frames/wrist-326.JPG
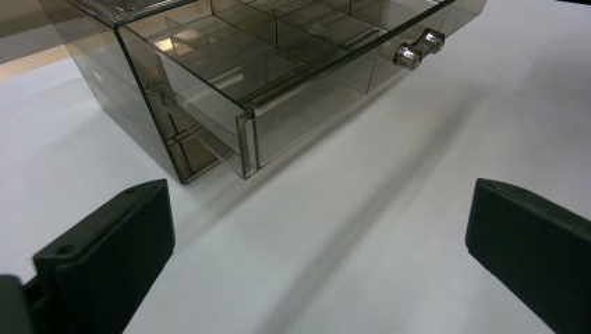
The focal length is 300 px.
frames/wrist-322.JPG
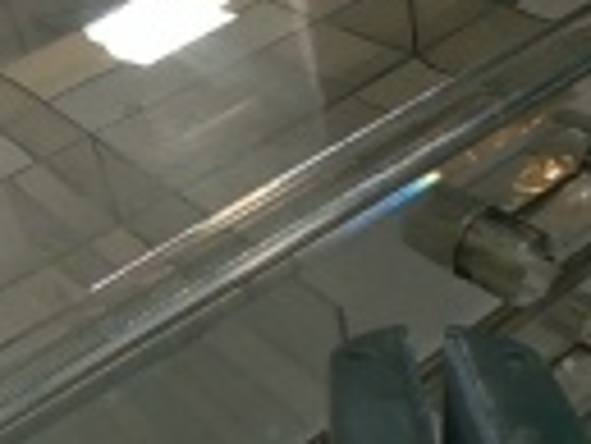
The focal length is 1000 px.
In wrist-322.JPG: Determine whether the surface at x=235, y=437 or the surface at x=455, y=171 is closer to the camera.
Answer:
the surface at x=235, y=437
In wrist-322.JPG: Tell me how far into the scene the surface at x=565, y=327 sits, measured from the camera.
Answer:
approximately 156 millimetres
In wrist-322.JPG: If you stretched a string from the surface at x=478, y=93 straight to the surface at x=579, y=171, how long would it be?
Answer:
approximately 21 millimetres
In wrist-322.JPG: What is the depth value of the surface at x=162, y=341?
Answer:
approximately 106 millimetres
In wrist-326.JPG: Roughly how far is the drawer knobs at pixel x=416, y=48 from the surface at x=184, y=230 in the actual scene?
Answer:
approximately 161 millimetres
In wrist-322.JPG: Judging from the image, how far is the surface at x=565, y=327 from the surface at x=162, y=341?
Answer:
approximately 76 millimetres
